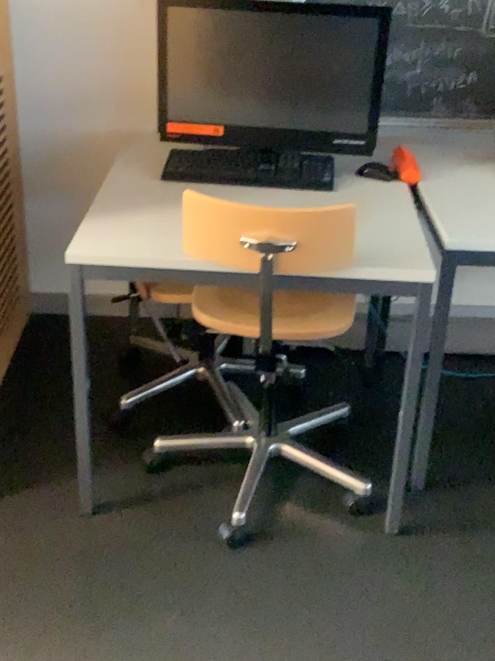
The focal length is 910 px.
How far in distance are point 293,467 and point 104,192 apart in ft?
2.81

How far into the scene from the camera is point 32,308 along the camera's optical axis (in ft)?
10.6

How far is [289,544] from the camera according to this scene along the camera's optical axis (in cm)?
227

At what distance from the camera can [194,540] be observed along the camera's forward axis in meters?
2.27

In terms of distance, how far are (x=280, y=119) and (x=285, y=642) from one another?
127cm

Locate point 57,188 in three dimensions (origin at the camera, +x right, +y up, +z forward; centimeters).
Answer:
(-64, 47, 301)

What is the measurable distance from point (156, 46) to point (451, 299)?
1471 mm

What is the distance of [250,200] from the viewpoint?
1949 millimetres

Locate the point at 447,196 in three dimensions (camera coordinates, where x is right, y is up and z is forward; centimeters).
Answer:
(52, 34, 234)

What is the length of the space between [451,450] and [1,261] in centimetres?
141

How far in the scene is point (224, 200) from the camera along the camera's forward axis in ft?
6.36

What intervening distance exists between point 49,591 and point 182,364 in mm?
981

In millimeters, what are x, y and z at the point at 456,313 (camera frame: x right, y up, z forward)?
(730, 64, 3214)

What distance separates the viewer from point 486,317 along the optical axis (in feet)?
10.5

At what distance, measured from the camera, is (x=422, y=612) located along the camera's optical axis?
2097mm

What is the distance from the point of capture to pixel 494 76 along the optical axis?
8.91 feet

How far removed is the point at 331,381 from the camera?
9.49 ft
